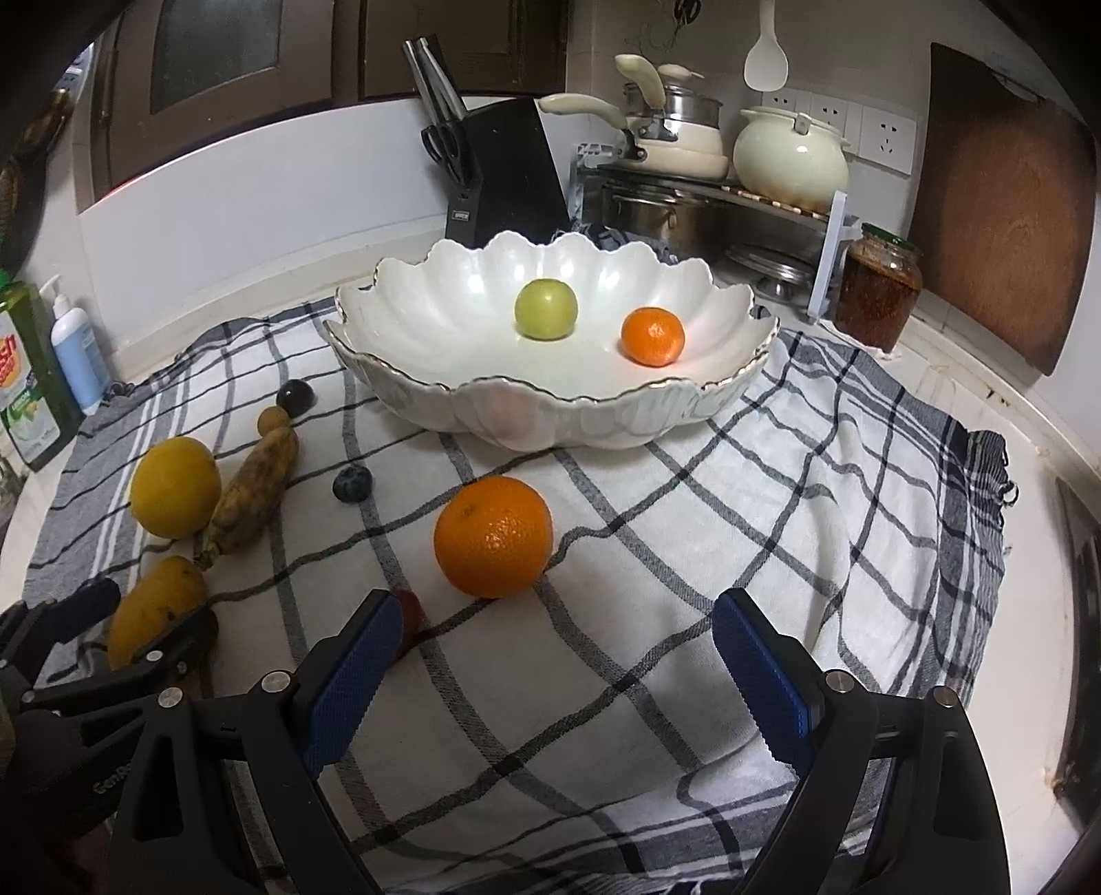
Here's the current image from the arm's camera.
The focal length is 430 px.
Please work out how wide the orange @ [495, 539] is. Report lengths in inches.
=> Approximately 1.7 inches
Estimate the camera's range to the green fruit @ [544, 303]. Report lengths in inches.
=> Approximately 11.5 inches
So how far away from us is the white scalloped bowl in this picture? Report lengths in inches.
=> Approximately 12.0 inches
